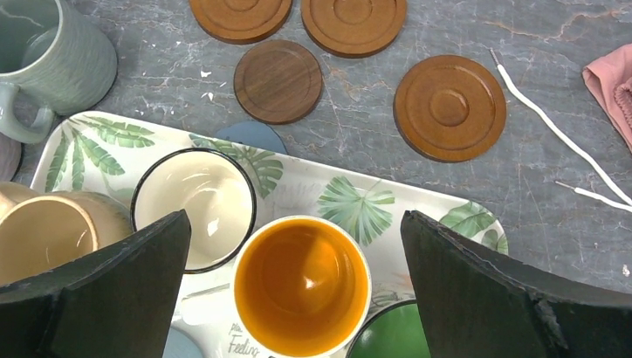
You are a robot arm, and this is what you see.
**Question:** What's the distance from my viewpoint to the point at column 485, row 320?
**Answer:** About 86 mm.

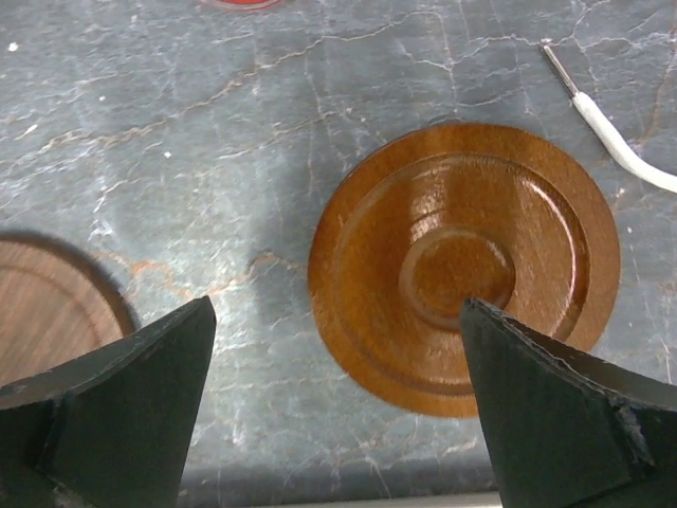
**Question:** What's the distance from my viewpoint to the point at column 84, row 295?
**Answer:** About 174 mm.

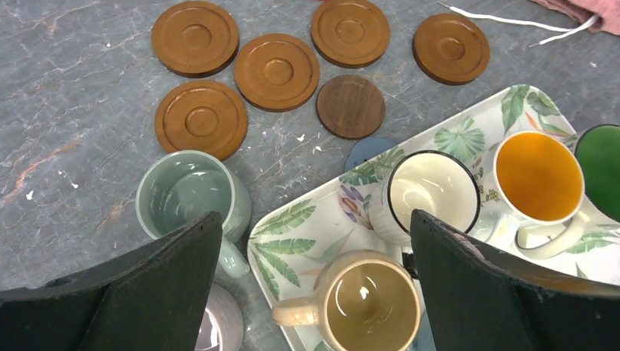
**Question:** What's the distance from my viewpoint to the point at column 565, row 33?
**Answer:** About 475 mm.

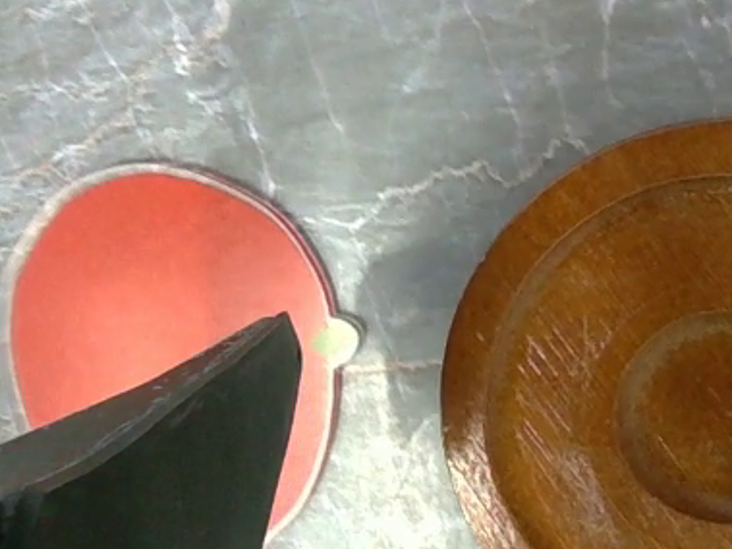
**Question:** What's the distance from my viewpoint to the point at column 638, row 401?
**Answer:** About 150 mm.

